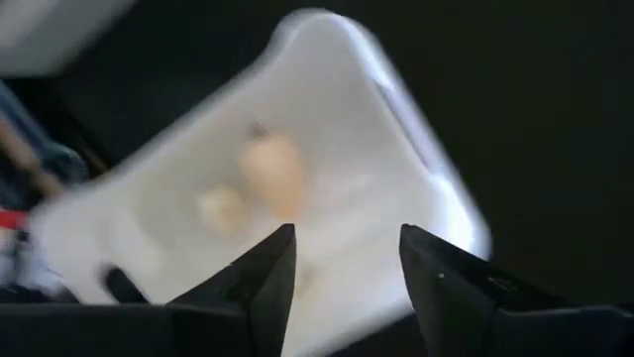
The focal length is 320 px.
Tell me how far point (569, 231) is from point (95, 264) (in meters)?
0.327

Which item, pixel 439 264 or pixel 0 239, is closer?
pixel 439 264

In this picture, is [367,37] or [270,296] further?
[367,37]

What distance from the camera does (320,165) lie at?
227mm

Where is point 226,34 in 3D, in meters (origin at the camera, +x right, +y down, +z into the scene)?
(-0.062, -0.098, 0.212)

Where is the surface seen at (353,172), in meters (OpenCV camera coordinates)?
(0.023, -0.007, 0.226)

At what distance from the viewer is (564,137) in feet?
0.697

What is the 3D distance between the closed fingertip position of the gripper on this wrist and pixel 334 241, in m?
0.131

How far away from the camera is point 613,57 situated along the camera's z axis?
201 millimetres

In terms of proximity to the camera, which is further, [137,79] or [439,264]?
[137,79]

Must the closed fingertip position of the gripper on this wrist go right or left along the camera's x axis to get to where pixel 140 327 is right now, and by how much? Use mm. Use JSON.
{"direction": "left", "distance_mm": 30}

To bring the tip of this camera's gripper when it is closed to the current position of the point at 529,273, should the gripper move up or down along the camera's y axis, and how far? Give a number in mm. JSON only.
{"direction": "down", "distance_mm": 49}

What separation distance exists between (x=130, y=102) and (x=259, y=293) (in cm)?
21.8

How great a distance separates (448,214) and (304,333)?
0.146 metres

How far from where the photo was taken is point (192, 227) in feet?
0.790

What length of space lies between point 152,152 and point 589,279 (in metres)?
0.334

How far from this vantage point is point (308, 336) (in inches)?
10.11

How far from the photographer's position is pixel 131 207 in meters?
0.234

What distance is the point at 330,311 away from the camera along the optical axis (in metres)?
0.251

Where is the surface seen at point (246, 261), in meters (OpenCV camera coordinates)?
(-0.018, 0.019, 0.077)

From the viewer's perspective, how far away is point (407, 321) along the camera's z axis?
249 mm

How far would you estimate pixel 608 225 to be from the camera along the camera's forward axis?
224 mm

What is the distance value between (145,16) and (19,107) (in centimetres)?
11.8

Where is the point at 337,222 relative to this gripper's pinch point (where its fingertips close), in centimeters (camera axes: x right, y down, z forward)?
(0.3, 1.1, 12.5)

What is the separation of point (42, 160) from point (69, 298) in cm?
11.5
